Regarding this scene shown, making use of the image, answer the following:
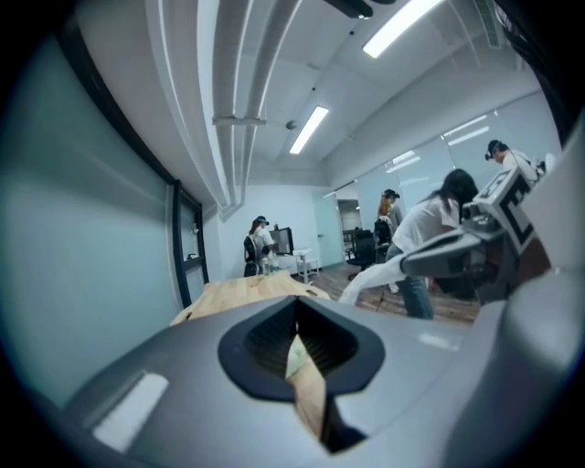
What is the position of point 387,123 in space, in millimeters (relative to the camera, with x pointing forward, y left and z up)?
(2211, -2006, 2315)

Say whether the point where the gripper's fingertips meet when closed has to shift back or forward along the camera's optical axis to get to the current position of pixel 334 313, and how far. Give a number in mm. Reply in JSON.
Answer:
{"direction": "back", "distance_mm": 34}

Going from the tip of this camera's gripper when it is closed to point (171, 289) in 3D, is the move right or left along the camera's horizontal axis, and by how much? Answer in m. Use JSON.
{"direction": "left", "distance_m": 1.139}

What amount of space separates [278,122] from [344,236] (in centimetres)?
358.7

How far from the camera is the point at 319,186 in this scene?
162.55 inches

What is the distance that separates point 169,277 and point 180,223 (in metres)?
0.526

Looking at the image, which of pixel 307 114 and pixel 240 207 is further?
pixel 240 207

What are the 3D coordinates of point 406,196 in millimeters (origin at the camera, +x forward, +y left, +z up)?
(2262, -2216, 657)

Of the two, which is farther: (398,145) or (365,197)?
(365,197)

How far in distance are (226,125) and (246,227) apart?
2.508 metres

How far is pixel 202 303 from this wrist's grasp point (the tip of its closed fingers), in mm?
900

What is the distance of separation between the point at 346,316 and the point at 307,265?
360.2 centimetres

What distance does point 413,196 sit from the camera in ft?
6.964

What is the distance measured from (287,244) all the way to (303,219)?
1.666 m

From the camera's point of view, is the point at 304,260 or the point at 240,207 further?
the point at 240,207

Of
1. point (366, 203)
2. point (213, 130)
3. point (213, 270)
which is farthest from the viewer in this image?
point (366, 203)

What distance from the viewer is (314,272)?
11.311ft

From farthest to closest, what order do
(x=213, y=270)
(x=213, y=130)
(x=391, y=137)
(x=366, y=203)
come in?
(x=366, y=203), (x=391, y=137), (x=213, y=270), (x=213, y=130)

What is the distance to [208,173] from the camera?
1516mm

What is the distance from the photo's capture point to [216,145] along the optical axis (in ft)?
4.147

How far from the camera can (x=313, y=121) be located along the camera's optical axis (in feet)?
6.071

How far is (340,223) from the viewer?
428.5cm

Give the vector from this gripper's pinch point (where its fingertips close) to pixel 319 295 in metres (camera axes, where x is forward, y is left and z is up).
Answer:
(0.587, -0.125, -0.304)

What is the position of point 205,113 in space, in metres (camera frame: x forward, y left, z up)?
(0.722, 0.661, 0.858)

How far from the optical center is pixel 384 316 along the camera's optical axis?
0.198 feet

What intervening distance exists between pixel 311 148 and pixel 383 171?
6.561 ft

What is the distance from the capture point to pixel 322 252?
3882 millimetres
